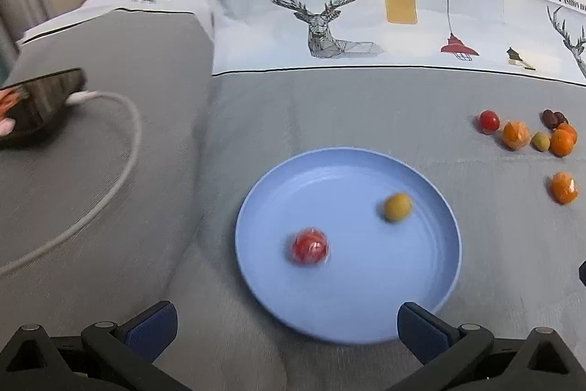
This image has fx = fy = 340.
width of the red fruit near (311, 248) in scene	3.1cm.
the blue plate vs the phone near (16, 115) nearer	The phone.
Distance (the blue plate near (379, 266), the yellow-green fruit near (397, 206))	6.1cm.
